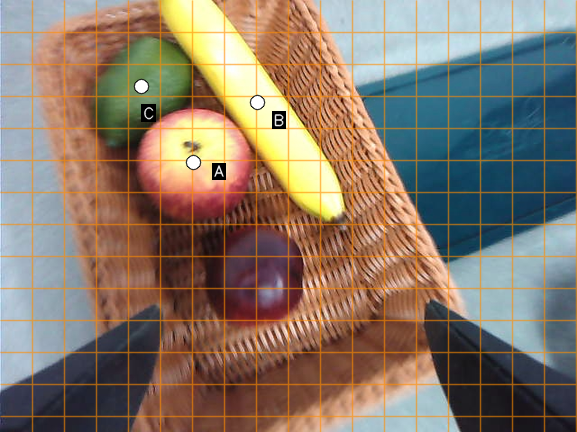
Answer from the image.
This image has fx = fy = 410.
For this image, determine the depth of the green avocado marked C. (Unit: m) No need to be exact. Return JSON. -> {"estimate_m": 0.27}
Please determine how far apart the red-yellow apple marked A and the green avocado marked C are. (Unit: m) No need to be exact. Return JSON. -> {"estimate_m": 0.07}
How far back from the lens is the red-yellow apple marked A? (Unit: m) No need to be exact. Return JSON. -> {"estimate_m": 0.24}
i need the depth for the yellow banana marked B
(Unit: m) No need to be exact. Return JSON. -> {"estimate_m": 0.28}
